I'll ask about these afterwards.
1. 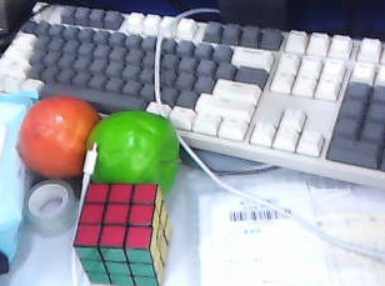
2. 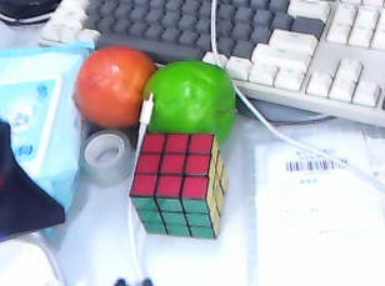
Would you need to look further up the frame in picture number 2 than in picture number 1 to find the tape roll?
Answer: Yes.
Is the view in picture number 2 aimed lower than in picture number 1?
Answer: Yes.
